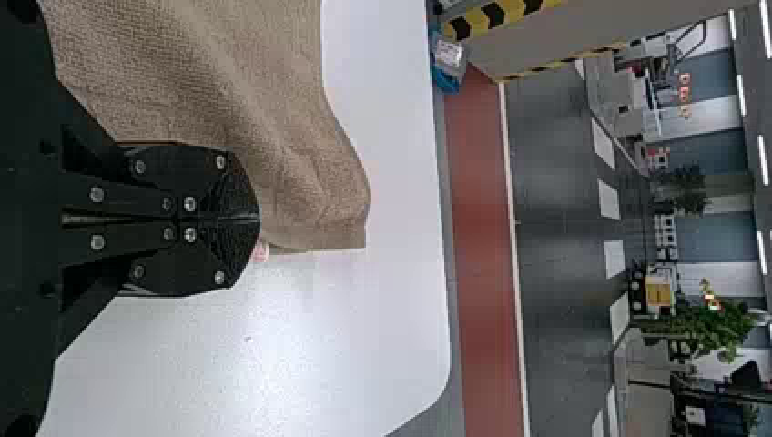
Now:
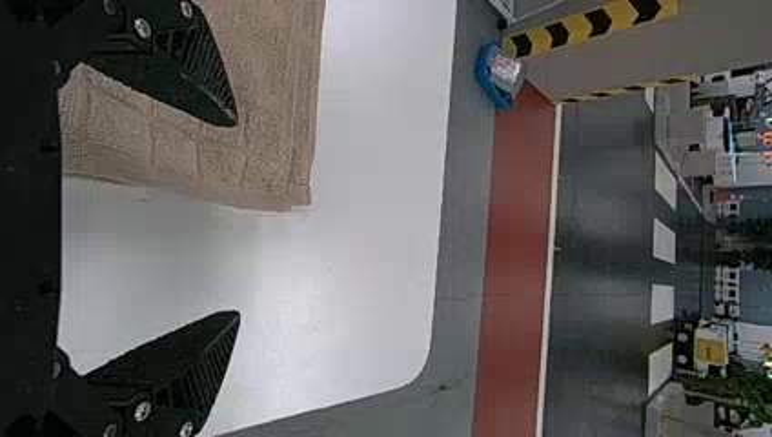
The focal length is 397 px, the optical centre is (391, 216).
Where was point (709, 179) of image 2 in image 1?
[638, 136]
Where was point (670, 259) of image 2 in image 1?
[616, 216]
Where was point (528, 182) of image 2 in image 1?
[483, 163]
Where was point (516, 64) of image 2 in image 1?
[457, 48]
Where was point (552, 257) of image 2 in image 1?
[514, 231]
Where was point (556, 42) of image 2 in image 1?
[493, 23]
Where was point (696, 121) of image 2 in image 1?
[622, 84]
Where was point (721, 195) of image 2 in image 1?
[651, 150]
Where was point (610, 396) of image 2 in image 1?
[581, 352]
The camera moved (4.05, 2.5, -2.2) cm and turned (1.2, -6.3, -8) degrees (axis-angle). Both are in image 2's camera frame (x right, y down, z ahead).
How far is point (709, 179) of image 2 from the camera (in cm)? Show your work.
In image 1: (638, 136)
Lens distortion: small
Corrected for the turn = (638, 136) rotated by (-1.2, 6.3, 8) degrees = (711, 179)
Parallax in x = 711 − 709 = 2 px, too small to triangulate
Depth by eye ≈ 961.2 cm
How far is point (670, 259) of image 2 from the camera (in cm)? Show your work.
In image 1: (616, 216)
Lens distortion: small
Corrected for the turn = (616, 216) rotated by (-1.2, 6.3, 8) degrees = (675, 261)
Parallax in x = 675 − 670 = 5 px, too small to triangulate
Depth by eye ≈ 642.3 cm
